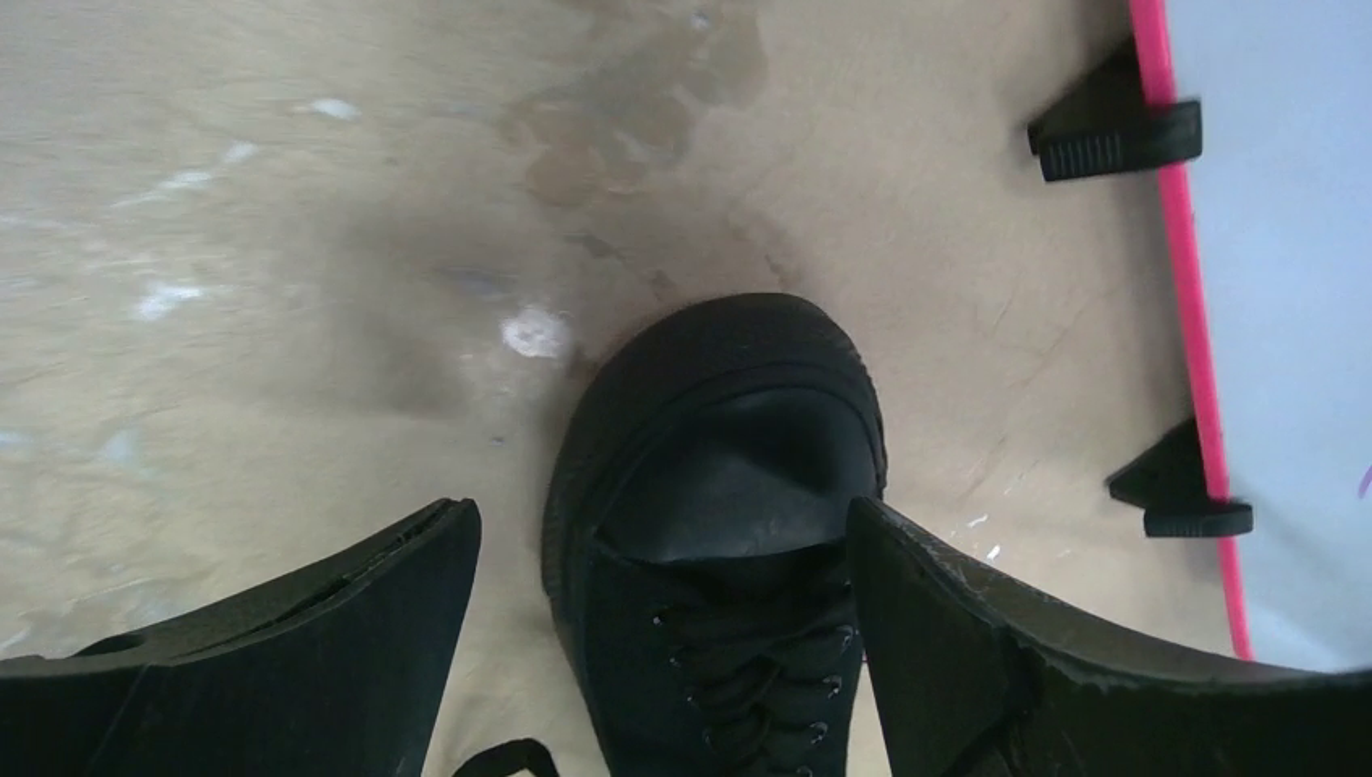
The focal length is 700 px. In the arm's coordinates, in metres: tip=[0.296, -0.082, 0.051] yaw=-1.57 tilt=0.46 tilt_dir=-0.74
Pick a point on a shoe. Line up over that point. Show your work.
Shoe: at (722, 454)
Going straight down, the gripper lands at: (654, 500)
Gap right in the picture: about 0.015 m
Gap up in the picture: about 0.010 m
Picture right, in the arm's axes = (cos(yaw), sin(yaw)) = (cos(-1.57), sin(-1.57)) = (0.001, -1.000)
Picture up, in the arm's axes = (-sin(yaw), cos(yaw)) = (1.000, 0.001)
Move = gap right * picture right + gap up * picture up = 0.015 * (0.001, -1.000) + 0.010 * (1.000, 0.001) = (0.010, -0.015) m
Target = tip + move = (0.296, -0.082) + (0.010, -0.015) = (0.306, -0.097) m
Distance to move = sqrt(0.010^2 + (-0.015)^2) = 0.018 m
Already lined up (within 0.02 m)? 0.018 < 0.02, so yes
